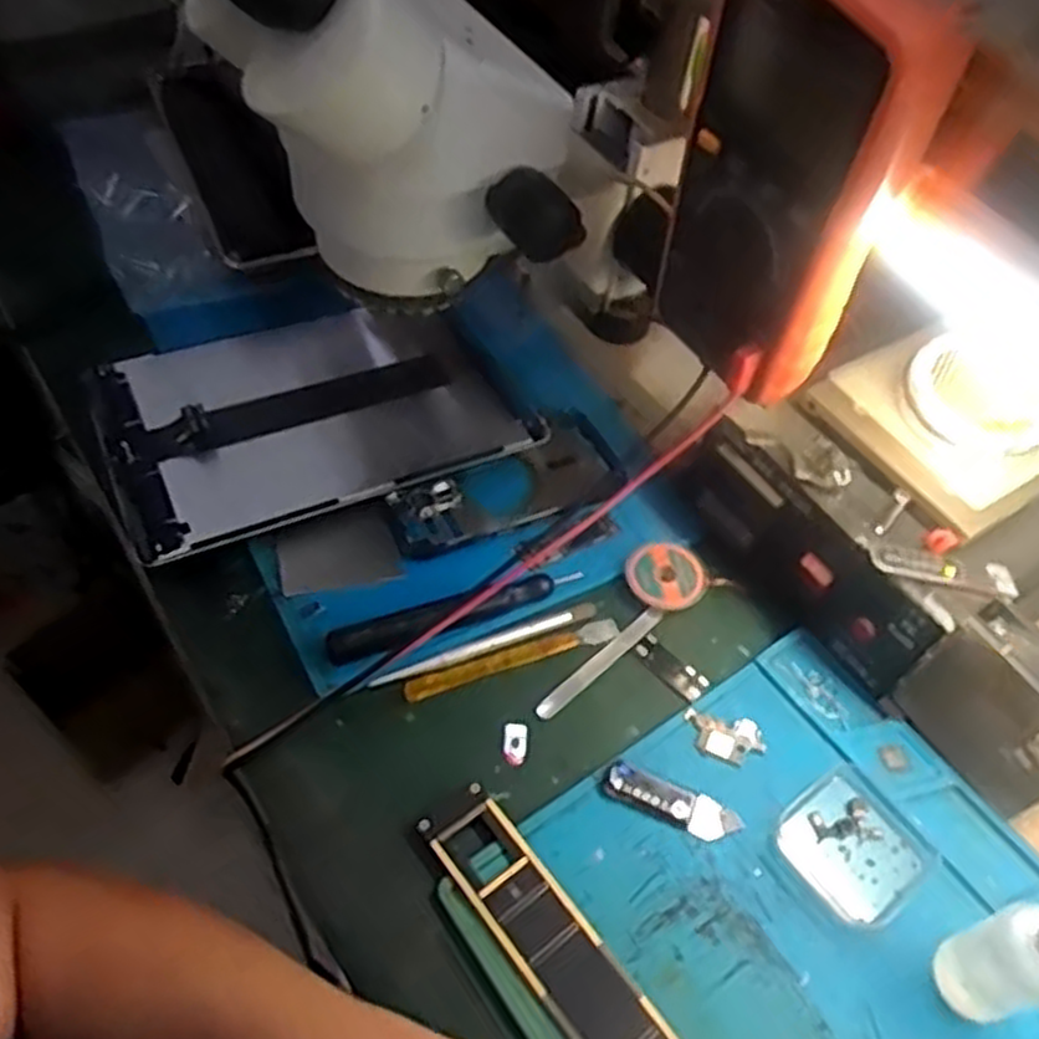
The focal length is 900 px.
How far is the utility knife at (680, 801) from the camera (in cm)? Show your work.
Edges: (605, 771), (735, 832)
Physical size parallel to the image plane ≈ 7.0 cm
Size in the image = √((735 - 605)² + (832 - 771)²) = 144 px
Depth = focal length · physical size / size in the image = 900 · 7.0 / 144 = 43.8 cm
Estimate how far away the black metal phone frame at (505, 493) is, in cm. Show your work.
Edges: (397, 547), (606, 442)
Physical size parallel to the image plane ≈ 14.0 cm
Size in the image = √((606 - 397)² + (547 - 442)²) = 234 px
Depth = focal length · physical size / size in the image = 900 · 14.0 / 234 = 53.8 cm
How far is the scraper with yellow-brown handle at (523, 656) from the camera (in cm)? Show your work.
Edges: (402, 694), (616, 626)
Physical size parallel to the image plane ≈ 11.9 cm
Size in the image = √((616 - 402)² + (694 - 626)²) = 225 px
Depth = focal length · physical size / size in the image = 900 · 11.9 / 225 = 47.6 cm
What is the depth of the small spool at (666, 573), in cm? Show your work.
Edges: (624, 576), (708, 576)
Physical size parallel to the image plane ≈ 4.8 cm
Size in the image = 708 - 624 = 84 px
Depth = focal length · physical size / size in the image = 900 · 4.8 / 84 = 51.4 cm
